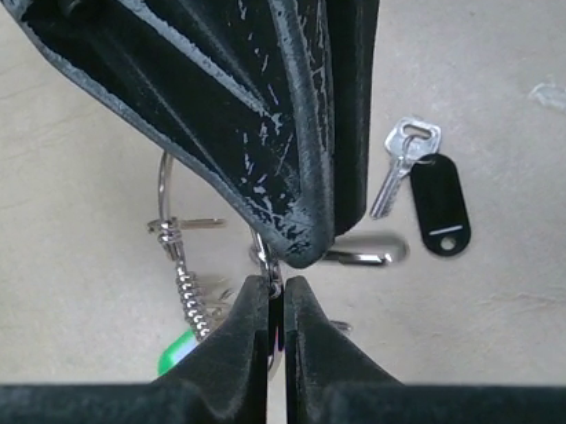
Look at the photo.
**Question:** Kindly provide the distance between the spot at pixel [236, 132] and the spot at pixel [431, 22]. Report lengths in cm.
**Answer:** 20.7

**Question:** Less than 5 cm from the camera: is that where the spot at pixel [236, 132] is?
**Answer:** No

**Question:** Range to the spot at pixel [64, 350]? Report lengths in cm.
**Answer:** 28.2

**Question:** Check which of the spot at pixel [338, 55] and the spot at pixel [397, 230] is farther from the camera.
**Answer:** spot at pixel [397, 230]

**Question:** the depth at the spot at pixel [431, 22]? Report lengths in cm.
**Answer:** 28.2

